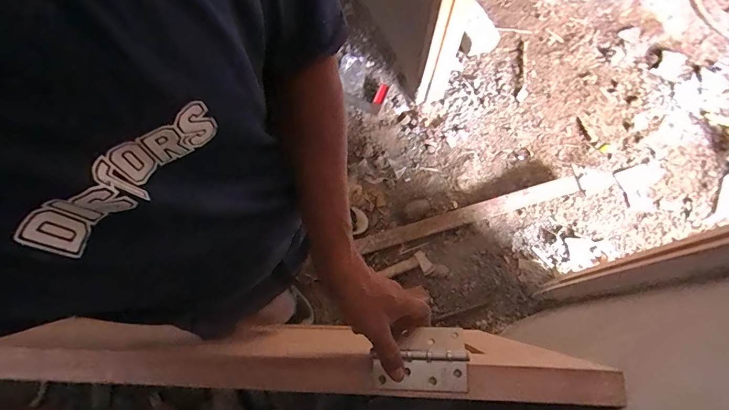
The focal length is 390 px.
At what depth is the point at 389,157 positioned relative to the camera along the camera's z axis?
4.883 ft

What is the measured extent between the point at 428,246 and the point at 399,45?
0.738 metres

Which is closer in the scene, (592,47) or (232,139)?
(232,139)

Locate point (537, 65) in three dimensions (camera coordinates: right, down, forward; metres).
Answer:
(0.719, -0.580, 1.625)

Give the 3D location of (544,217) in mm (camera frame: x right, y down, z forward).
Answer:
(648, 46, 1409)

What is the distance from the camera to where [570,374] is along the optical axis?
1.307ft

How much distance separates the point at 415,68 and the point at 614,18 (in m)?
0.928

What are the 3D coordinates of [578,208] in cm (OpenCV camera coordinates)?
(78.0, 1.4, 142.1)

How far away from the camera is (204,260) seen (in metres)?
0.381

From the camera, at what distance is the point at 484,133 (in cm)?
152.5

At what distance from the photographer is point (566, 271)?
1332 mm

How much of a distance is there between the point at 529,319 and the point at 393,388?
99.0 centimetres

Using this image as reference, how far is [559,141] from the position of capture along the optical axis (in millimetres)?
1524

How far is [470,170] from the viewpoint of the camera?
1471mm

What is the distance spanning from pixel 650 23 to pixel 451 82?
2.921ft

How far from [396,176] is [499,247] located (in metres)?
0.445

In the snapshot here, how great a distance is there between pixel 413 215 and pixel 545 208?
48.8cm

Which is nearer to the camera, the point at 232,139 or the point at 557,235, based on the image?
the point at 232,139

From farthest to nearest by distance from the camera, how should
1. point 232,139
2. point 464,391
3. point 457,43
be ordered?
point 457,43 > point 464,391 > point 232,139

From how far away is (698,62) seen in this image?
1.593m

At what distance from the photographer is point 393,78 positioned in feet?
5.007

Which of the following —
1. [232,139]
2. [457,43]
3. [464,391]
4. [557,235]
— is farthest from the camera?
[457,43]
